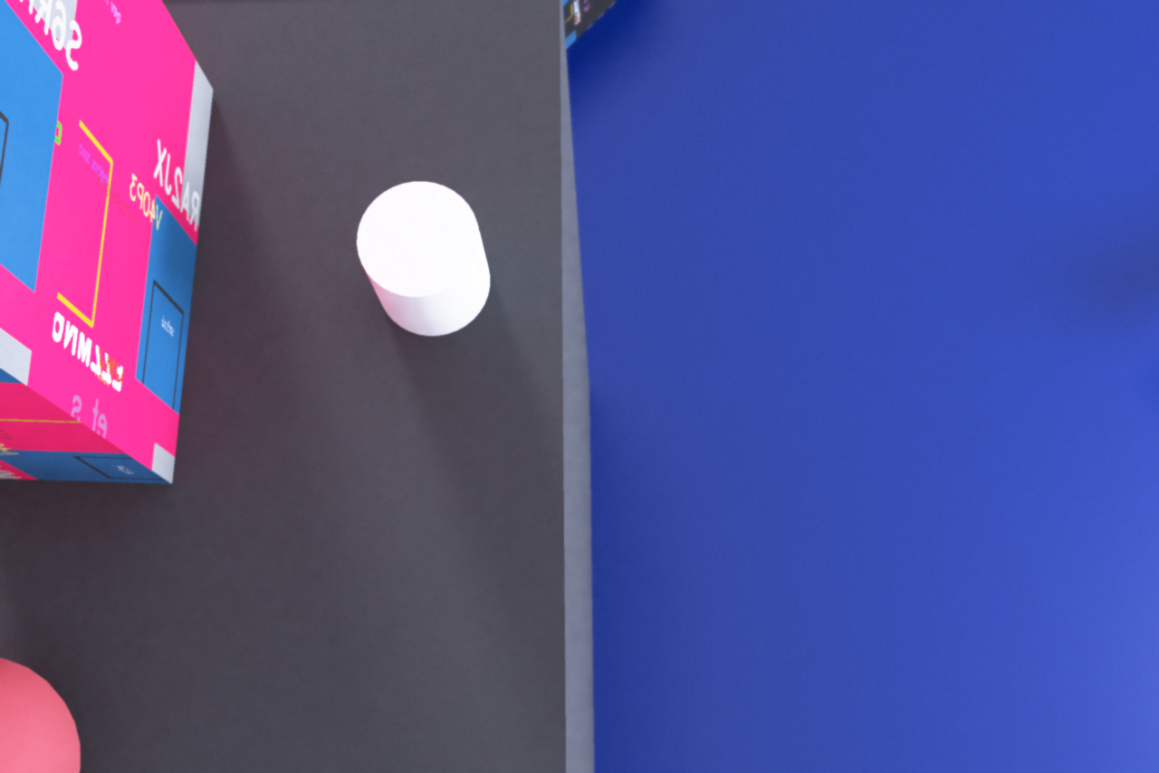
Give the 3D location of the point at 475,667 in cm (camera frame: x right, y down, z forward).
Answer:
(-2.1, 5.6, 30.4)

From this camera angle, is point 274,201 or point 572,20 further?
point 572,20

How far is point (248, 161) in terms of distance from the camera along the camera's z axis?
1.091 ft

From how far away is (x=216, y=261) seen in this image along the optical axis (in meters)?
0.327

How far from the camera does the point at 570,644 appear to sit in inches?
13.61

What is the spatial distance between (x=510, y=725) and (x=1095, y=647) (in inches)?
18.02

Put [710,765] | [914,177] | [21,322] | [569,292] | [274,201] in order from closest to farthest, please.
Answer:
[21,322], [274,201], [569,292], [710,765], [914,177]

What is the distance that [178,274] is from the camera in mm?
315

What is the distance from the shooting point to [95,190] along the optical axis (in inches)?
10.42

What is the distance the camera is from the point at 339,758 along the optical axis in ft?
0.986

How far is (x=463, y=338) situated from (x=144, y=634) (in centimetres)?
8.8

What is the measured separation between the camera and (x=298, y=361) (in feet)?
1.053

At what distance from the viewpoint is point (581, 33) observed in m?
0.766

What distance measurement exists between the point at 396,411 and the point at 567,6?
0.449 m

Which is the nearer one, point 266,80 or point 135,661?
point 135,661

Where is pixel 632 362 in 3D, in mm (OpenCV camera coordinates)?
(25, -11, 724)

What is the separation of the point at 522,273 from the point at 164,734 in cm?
11.8
